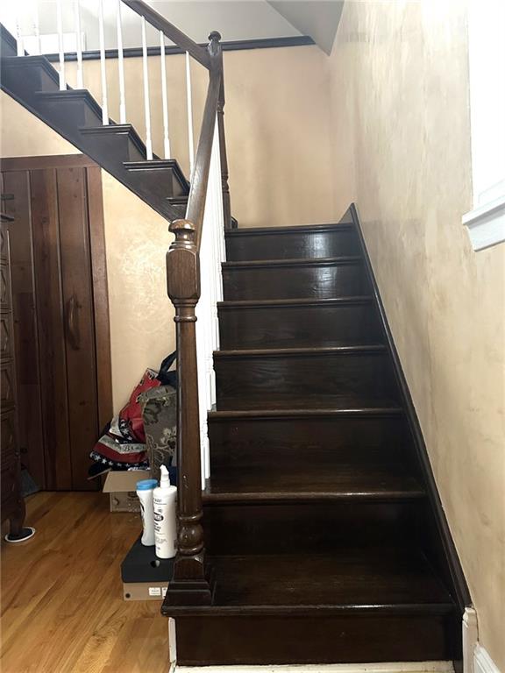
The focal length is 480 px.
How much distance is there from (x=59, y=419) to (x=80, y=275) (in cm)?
100

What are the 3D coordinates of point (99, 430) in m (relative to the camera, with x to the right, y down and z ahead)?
(-1.05, 0.65, 3.31)

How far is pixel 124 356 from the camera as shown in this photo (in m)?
3.34

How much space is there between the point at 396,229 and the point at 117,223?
84.9 inches

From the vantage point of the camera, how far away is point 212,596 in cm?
131

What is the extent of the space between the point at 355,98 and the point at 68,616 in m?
2.66

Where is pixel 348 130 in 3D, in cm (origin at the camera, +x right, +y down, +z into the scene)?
(54, -117, 273)

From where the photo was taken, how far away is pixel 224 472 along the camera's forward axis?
1688 millimetres

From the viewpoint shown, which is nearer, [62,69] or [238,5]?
[62,69]

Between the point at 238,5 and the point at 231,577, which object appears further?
the point at 238,5

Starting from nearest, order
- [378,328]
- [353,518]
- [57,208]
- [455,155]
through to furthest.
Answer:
[455,155] < [353,518] < [378,328] < [57,208]

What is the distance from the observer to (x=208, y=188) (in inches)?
71.5

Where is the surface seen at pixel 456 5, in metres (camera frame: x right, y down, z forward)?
(0.49, -0.80, 1.17)

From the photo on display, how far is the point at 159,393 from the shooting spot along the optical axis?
2779mm

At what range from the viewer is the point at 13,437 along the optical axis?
2.48 metres

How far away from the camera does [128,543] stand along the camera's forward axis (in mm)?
2398

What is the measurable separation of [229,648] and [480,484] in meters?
0.80

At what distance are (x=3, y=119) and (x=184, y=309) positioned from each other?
2998 millimetres

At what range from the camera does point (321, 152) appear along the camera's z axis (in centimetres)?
343

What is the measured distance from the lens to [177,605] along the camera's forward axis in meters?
1.28

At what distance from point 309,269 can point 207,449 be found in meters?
1.17

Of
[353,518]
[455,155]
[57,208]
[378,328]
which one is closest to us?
[455,155]
